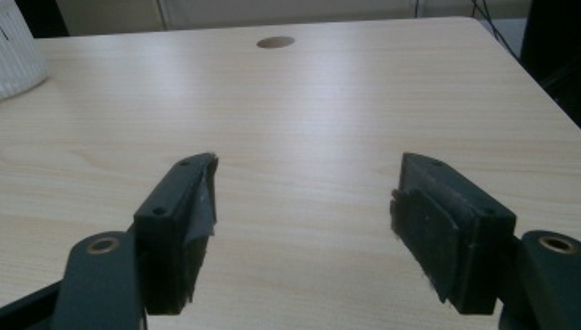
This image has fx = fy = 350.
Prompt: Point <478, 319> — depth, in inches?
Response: Looks like 5.5 inches.

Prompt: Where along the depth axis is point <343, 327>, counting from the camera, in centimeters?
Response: I'd estimate 14.3 centimeters.

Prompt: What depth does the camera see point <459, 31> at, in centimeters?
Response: Estimated at 41.9 centimeters.

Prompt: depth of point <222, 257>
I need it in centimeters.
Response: Estimated at 17.5 centimeters.

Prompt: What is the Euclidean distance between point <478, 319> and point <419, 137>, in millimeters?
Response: Best guess: 135 millimeters.

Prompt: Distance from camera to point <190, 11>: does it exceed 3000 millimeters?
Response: no

